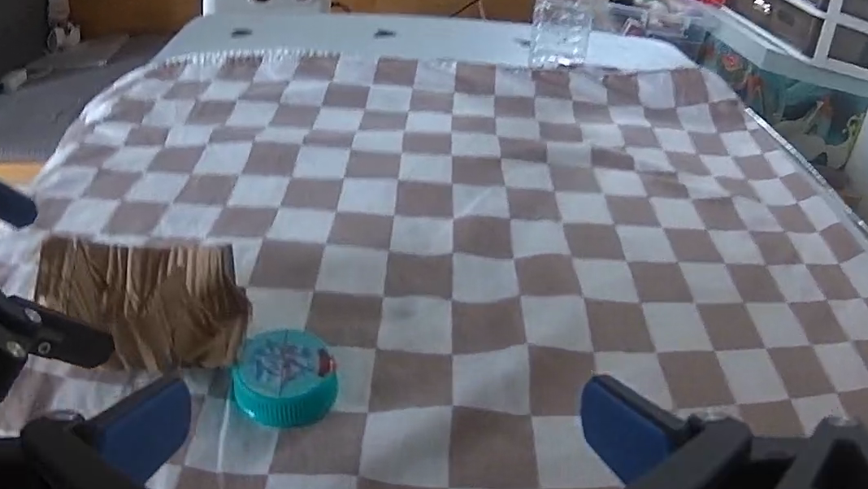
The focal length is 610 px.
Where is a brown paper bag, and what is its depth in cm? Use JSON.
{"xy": [172, 307], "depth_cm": 25.8}
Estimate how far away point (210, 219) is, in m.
0.378
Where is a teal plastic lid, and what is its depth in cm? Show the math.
Position in the image: (285, 373)
Opposite edges: (232, 379), (337, 379)
Size in pixels = 337 - 232 = 105 px
Real size ≈ 4.6 cm
Depth = focal length · real size / size in pixels = 610 · 4.6 / 105 = 26.7 cm
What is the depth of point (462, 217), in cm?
38.9
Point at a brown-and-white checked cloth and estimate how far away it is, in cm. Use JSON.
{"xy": [483, 237], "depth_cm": 37.2}
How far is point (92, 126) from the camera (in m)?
0.475
